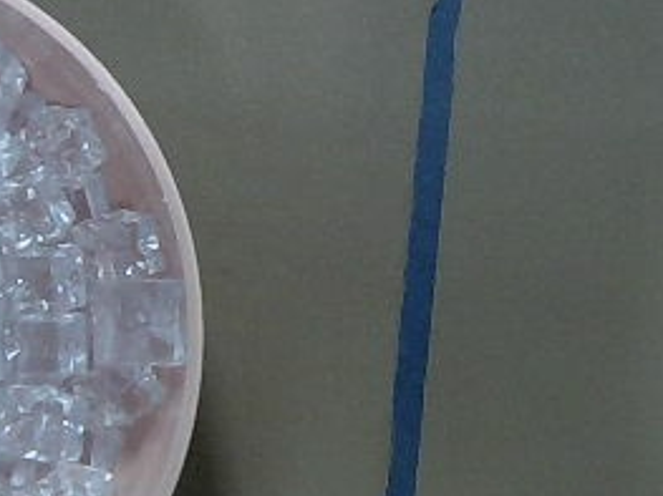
From the camera's point of view, is the point at [23, 280] more than 0.65 m away?
Answer:
No.
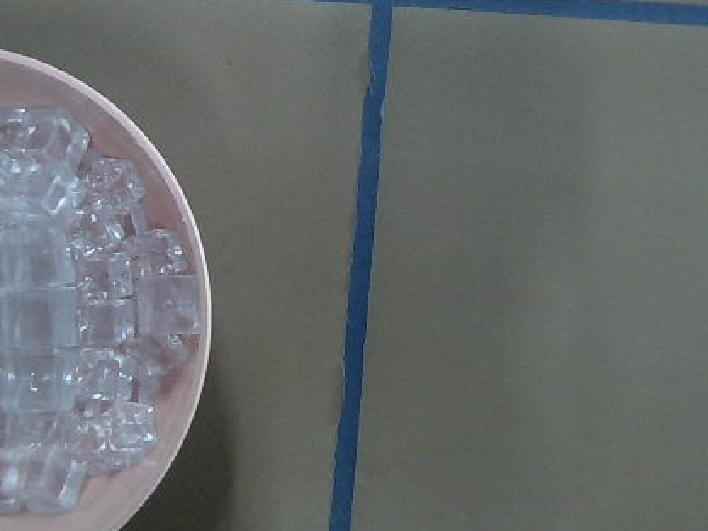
From the camera's point of view, is the point at [287, 26] more than 0.3 m away?
Answer:
Yes.
